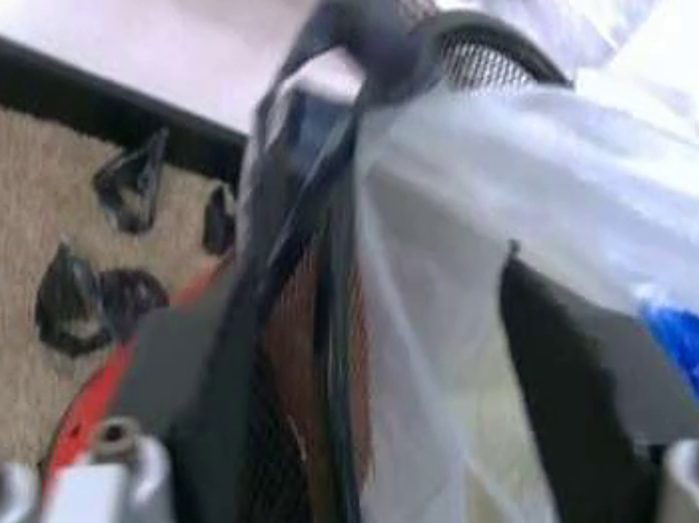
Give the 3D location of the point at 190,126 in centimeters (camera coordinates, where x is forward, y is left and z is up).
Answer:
(55.7, 13.7, 8.6)

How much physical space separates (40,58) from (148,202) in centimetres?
11.9

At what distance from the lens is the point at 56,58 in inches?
19.21

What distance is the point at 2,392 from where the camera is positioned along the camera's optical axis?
43.0cm

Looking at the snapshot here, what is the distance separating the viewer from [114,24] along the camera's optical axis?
0.48 m

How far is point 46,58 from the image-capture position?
1.590 ft

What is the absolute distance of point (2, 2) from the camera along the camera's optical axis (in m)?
0.45

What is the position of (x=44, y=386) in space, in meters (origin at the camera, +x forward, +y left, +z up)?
(0.449, 0.218, -0.067)

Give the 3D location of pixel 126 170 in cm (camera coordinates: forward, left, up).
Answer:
(54.3, 18.9, 5.7)

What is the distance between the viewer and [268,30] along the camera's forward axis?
50.5 centimetres

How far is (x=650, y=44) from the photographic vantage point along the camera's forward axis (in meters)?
0.59

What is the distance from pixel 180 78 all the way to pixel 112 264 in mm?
125

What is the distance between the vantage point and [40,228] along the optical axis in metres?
0.49

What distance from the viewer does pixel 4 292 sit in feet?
1.49
